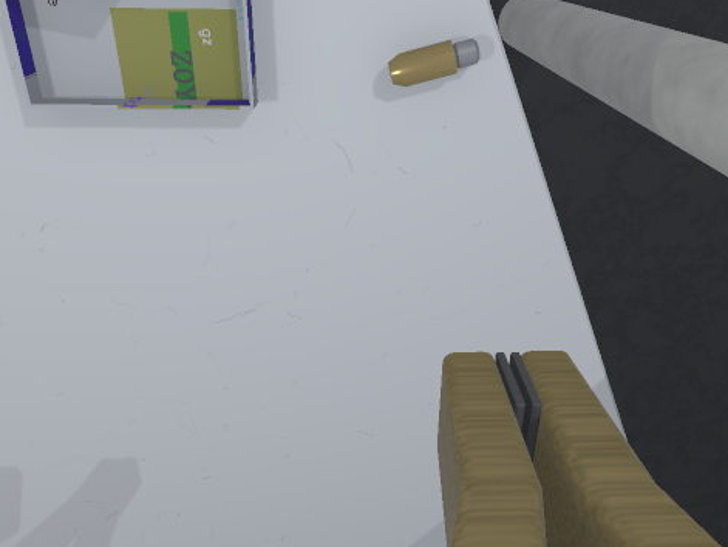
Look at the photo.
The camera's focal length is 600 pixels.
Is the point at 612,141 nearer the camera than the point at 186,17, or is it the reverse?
the point at 186,17

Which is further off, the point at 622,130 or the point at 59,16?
the point at 622,130

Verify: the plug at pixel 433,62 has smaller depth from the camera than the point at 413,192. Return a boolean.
true

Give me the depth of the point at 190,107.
13.5 in

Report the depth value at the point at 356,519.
21.2 in

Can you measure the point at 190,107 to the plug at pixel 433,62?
5.5 in

